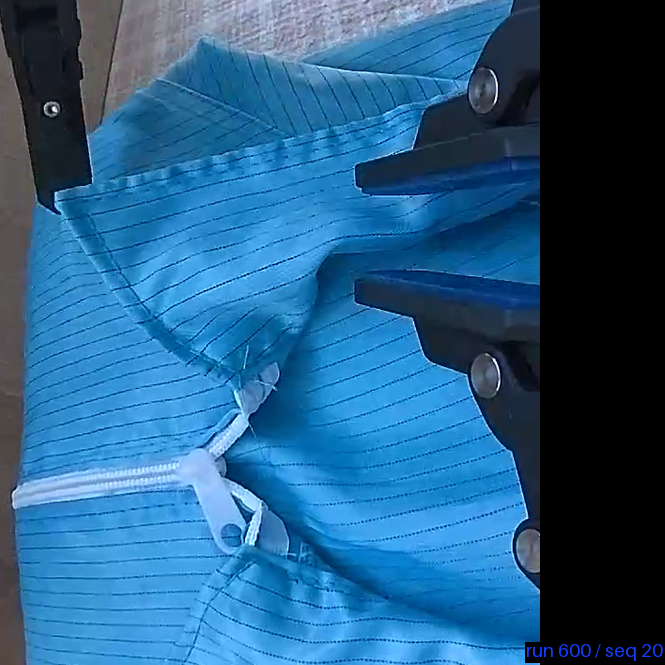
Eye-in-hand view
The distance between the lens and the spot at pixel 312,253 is 13.9 cm.
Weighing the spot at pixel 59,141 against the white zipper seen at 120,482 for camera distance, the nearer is the spot at pixel 59,141.
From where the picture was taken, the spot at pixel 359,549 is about 13.8 cm away.
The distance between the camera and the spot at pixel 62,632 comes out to 16.4 cm.
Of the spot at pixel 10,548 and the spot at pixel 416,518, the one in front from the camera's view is the spot at pixel 416,518.
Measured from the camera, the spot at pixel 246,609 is 13.3 cm away.
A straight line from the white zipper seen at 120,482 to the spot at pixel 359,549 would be 7.2 cm long.
